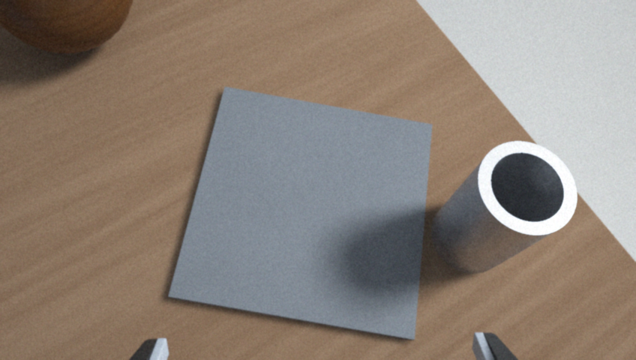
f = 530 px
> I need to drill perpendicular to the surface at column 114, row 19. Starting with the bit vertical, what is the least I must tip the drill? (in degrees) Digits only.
85
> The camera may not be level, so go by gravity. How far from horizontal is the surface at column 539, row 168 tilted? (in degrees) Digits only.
90
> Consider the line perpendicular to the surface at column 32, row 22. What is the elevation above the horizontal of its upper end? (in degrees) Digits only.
14
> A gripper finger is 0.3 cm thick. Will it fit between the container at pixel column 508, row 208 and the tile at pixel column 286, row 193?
yep
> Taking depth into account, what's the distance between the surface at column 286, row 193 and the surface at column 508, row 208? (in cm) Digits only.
9.4
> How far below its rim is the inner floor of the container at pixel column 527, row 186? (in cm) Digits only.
5.0
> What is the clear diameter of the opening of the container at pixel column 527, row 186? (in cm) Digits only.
2.6
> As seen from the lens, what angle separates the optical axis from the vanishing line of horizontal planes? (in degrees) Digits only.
67
